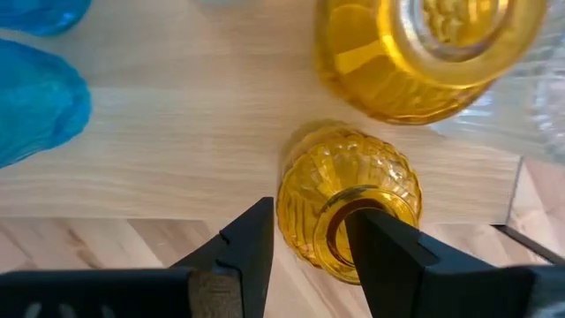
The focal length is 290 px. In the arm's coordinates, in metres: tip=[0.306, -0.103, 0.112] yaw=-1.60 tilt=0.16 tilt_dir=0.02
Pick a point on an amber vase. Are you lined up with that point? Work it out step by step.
Amber vase: pixel (348, 208)
Spot straight below the gripper: (316, 208)
Offset right in the image ≈ 0.011 m
Offset up in the image ≈ 0.002 m
Image right, in the arm's axes = (cos(yaw), sin(yaw)) = (cos(-1.60), sin(-1.60)) = (-0.029, -1.000)
Image up, in the arm's axes = (-sin(yaw), cos(yaw)) = (1.000, -0.029)
Move = offset right · image right + offset up · image up = 0.011 · (-0.029, -1.000) + 0.002 · (1.000, -0.029) = (0.002, -0.011) m
Goal = tip + move = (0.306, -0.103) + (0.002, -0.011) = (0.308, -0.114) m
Distance to move = √(0.002² + (-0.011)²) = 0.011 m
Lined up (within 0.02 m)? 0.011 < 0.02, so yes
